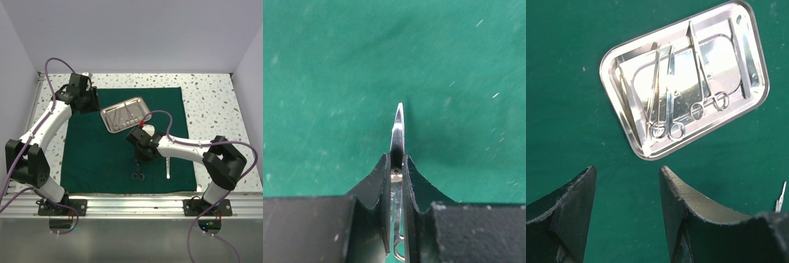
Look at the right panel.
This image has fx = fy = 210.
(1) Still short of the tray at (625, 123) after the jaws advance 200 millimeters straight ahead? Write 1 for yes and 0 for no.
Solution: 0
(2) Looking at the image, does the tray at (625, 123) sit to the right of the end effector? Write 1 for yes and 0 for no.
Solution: 0
